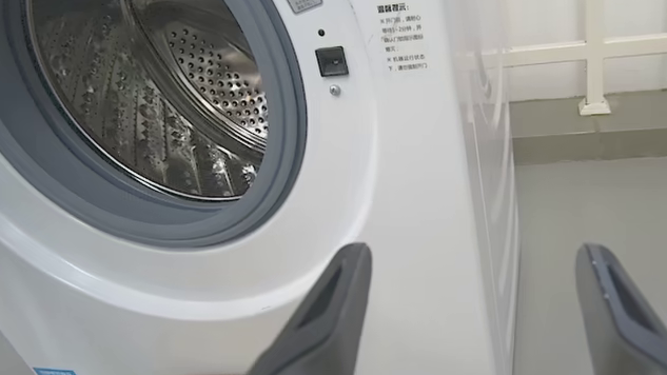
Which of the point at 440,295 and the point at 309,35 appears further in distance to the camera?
the point at 440,295

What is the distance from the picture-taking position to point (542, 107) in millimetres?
1160

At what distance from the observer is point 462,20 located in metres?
0.381

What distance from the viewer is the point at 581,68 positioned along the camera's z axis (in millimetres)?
1102

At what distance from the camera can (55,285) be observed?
61.0 centimetres

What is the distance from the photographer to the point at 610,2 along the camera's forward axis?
3.306 feet

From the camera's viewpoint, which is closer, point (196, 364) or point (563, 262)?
point (196, 364)

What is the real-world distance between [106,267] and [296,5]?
0.360 meters

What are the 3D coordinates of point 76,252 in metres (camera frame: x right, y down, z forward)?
(-0.255, 0.065, 0.601)

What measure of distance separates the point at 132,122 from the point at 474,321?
0.435 meters

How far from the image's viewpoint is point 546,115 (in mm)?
1122

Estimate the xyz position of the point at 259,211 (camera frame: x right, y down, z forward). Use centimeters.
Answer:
(-6.3, 2.1, 49.2)

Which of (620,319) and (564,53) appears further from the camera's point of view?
(564,53)

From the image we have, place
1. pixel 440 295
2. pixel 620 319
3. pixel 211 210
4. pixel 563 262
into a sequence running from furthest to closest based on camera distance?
pixel 563 262 > pixel 211 210 > pixel 440 295 > pixel 620 319

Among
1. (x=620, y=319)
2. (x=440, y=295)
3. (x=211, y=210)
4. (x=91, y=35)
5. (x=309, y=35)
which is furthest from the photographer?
(x=91, y=35)

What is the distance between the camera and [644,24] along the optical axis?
100.2 cm

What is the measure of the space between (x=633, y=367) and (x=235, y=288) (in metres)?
0.508

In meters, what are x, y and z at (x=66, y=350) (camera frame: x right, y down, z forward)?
(-0.295, 0.184, 0.671)

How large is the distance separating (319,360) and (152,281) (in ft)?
1.784

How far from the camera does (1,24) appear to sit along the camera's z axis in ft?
1.712

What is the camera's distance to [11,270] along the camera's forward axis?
62.0 centimetres

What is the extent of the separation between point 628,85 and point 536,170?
33.5 cm

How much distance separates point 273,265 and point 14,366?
66.8 cm
